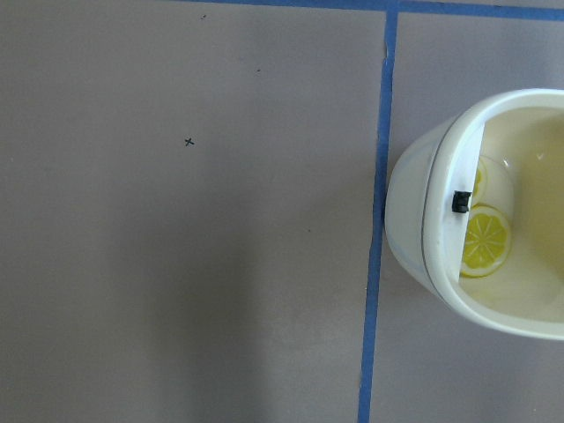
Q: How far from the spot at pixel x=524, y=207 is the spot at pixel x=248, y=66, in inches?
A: 10.3 inches
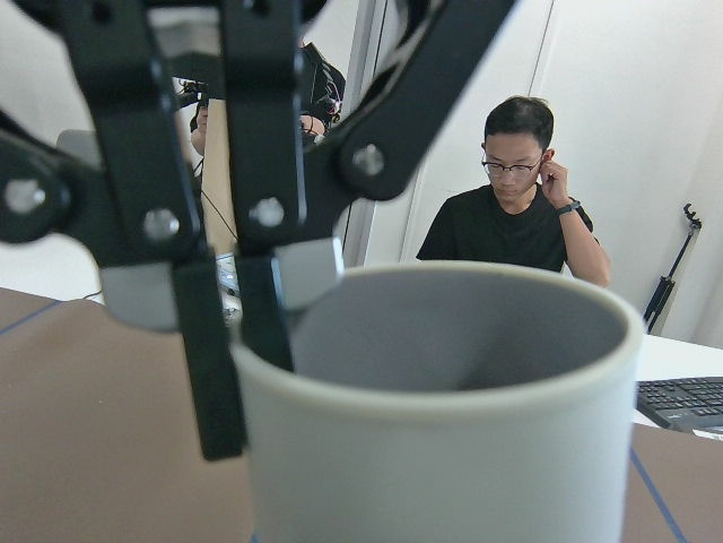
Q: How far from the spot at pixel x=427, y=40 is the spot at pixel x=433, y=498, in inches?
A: 3.0 inches
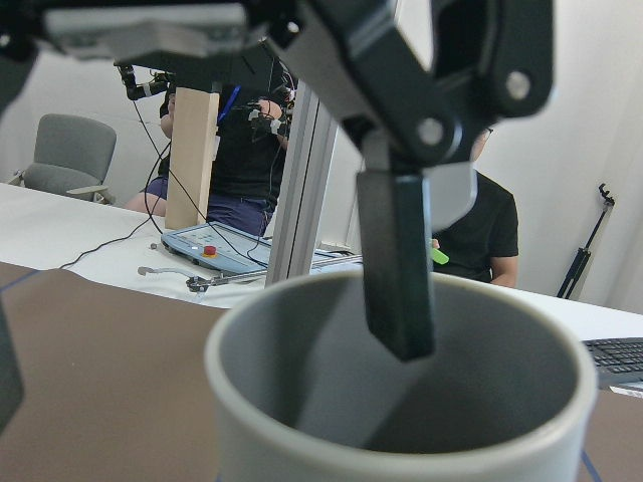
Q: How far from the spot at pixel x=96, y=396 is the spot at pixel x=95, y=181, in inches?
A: 72.1 inches
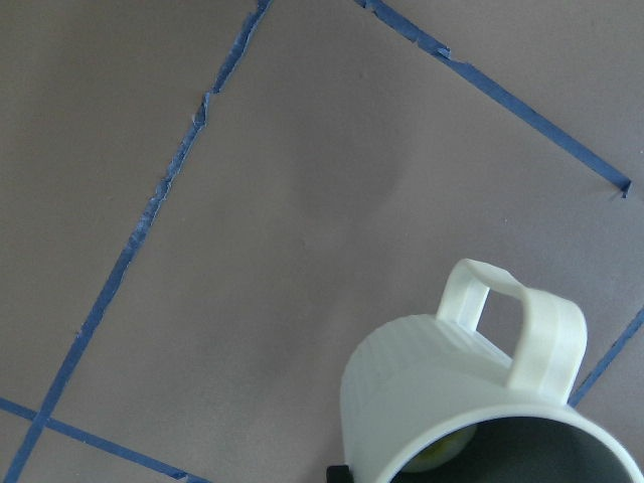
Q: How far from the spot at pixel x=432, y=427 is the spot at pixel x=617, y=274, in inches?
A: 13.2 inches
